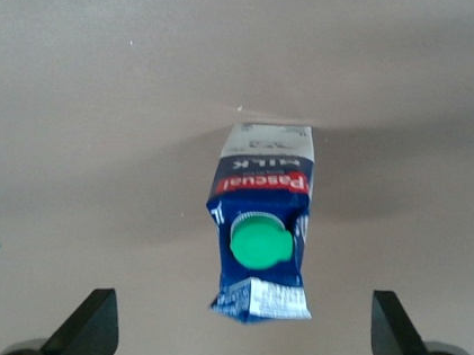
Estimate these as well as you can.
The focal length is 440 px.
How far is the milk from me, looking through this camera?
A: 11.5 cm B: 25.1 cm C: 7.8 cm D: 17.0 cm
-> B
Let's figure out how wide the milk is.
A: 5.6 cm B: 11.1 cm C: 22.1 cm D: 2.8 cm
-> A
